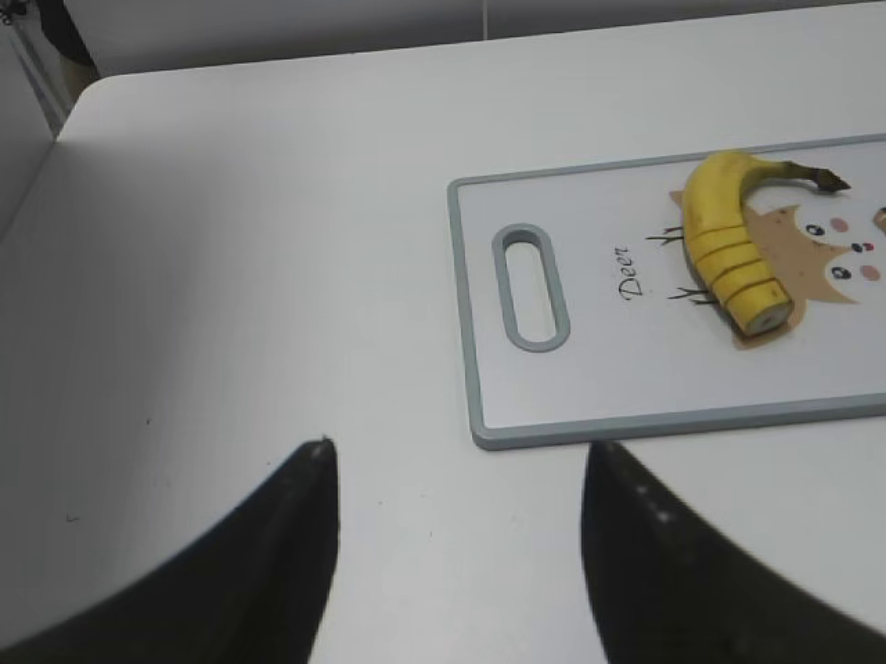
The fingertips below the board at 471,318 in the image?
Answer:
Yes.
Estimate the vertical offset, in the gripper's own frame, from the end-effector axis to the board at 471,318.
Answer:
Down by 84 millimeters.
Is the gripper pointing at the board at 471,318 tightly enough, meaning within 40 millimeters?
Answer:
No.
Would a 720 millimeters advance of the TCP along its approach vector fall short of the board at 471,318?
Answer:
No.
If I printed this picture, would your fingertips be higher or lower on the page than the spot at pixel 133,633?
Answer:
Higher.
